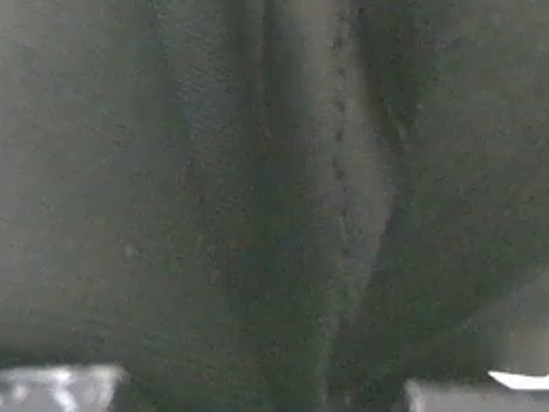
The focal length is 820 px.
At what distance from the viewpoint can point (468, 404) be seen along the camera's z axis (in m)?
0.034

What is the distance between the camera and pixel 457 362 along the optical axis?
3.27 inches

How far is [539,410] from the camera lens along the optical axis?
0.034 meters

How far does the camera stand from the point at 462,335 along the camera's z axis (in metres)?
0.082

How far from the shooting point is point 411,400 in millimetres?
35

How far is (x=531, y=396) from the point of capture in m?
0.034
